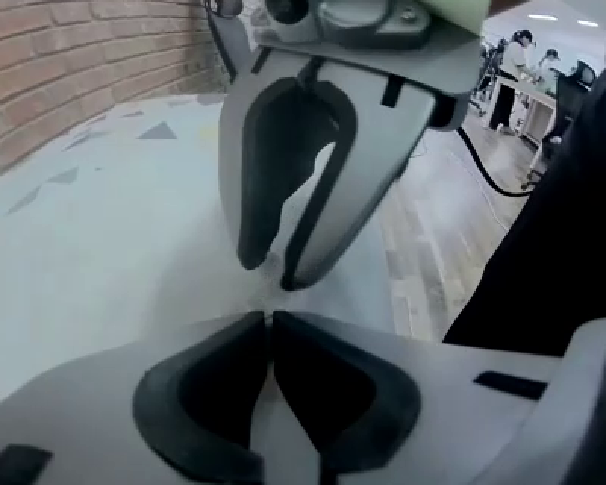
From the lens, the point at <187, 105> is about 38.6 cm away.
From where the picture was taken, the point at <440, 50> is about 7.2 cm away.
Of the point at <361, 9> and the point at <284, 141>, the one in front from the camera's view is the point at <361, 9>.
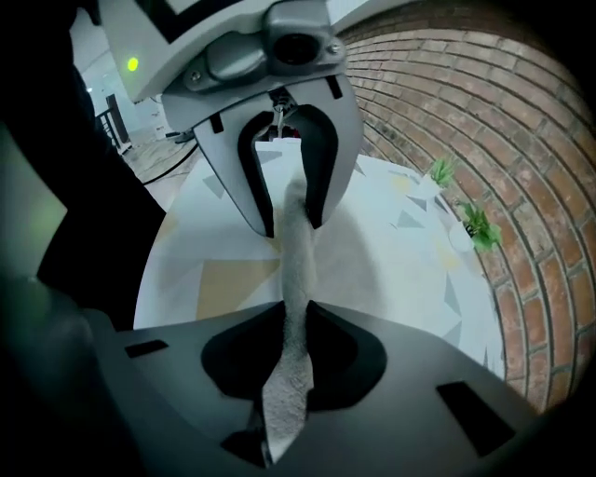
From the lens, the point at <220, 307> is about 10.7 cm away.
From where the picture was taken, the point at <292, 226> is about 13.0 cm away.
Of the point at <395, 306> and the point at <187, 213>, the one in front from the camera's view is the point at <395, 306>.
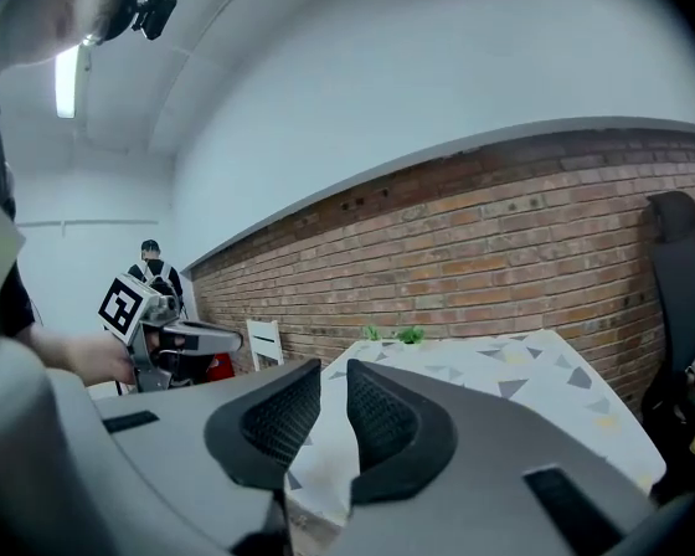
From the lens, the point at <323, 323> is about 96.0 cm away.
From where the picture was taken, the point at <333, 175> is about 68.0 cm away.
Of the point at <204, 236> and the point at <434, 155>, the one in front from the camera's view is the point at <434, 155>.
